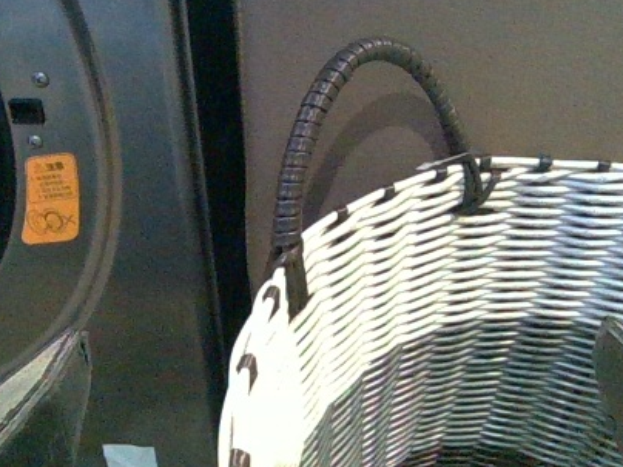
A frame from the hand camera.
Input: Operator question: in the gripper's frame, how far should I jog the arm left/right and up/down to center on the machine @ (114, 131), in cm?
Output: left by 9.9 centimetres, down by 6.8 centimetres
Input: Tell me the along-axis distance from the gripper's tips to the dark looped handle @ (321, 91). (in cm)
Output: roughly 17.5 centimetres
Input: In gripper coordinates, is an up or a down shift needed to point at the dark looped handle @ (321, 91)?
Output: down
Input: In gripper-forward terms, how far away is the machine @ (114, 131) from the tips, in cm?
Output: roughly 23.8 centimetres
